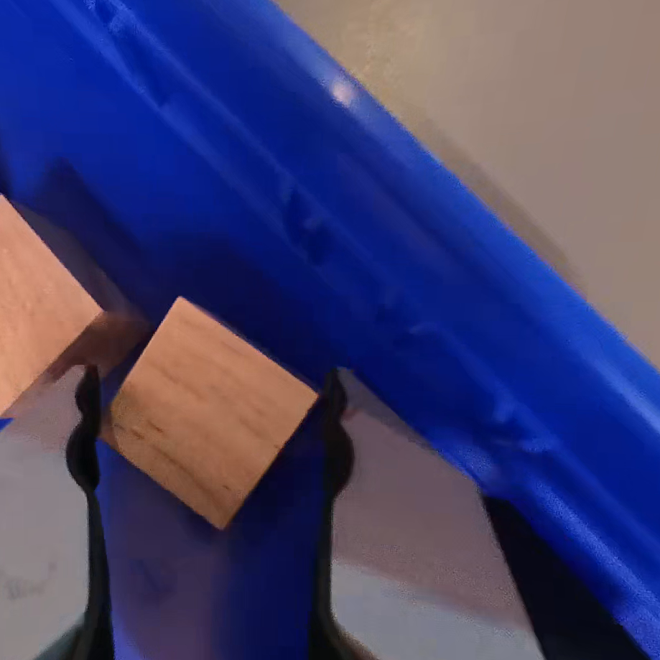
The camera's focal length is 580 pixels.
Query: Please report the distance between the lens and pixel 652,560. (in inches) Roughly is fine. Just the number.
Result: 4
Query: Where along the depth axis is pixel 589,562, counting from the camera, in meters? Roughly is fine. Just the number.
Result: 0.12
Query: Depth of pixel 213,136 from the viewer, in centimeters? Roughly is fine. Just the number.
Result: 11
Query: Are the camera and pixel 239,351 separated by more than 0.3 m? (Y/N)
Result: N.
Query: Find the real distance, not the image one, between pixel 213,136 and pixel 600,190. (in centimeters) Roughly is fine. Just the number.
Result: 11
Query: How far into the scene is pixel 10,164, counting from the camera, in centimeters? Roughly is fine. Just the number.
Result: 17
